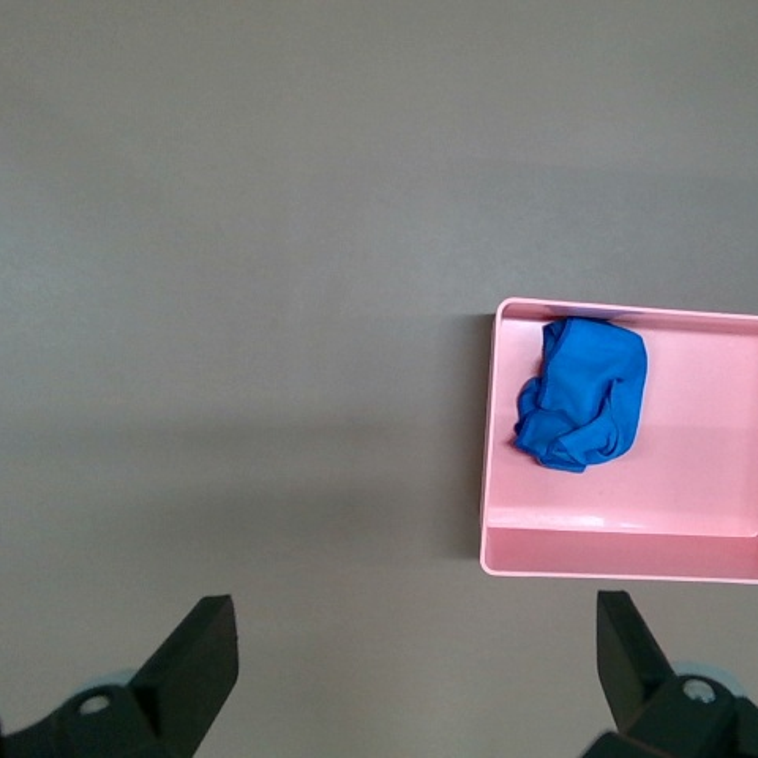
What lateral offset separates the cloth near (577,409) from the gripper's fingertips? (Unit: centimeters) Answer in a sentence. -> I need to move sideways to line up with the cloth near (577,409), and the move is 12.9 cm to the right.
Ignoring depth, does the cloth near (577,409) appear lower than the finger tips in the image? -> No.
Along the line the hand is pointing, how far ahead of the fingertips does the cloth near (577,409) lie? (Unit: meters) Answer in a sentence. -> Ignoring sideways offset, the cloth near (577,409) is ahead of the fingertips along the approach axis by 0.421 m.
